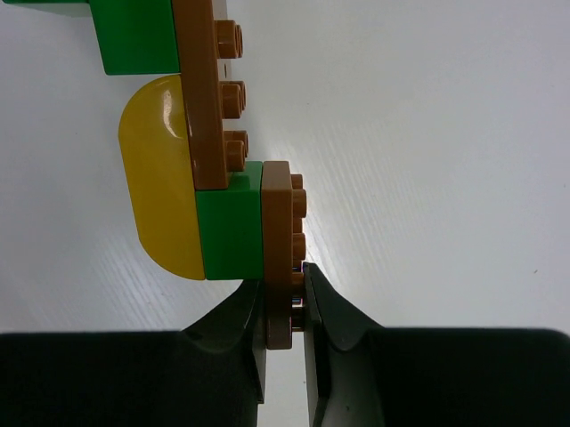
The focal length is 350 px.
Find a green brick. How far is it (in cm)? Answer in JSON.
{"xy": [228, 213], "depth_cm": 10.6}
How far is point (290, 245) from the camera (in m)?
0.112
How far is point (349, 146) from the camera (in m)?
0.233
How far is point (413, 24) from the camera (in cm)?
22.3
